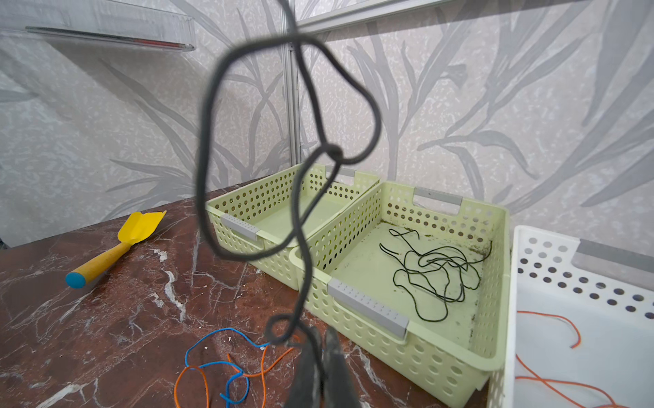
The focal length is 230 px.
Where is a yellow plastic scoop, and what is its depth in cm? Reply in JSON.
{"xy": [139, 227], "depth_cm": 46.5}
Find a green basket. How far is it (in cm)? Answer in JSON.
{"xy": [448, 354], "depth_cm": 18.2}
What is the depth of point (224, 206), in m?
0.420
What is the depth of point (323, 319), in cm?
28.4
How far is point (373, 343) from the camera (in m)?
0.240
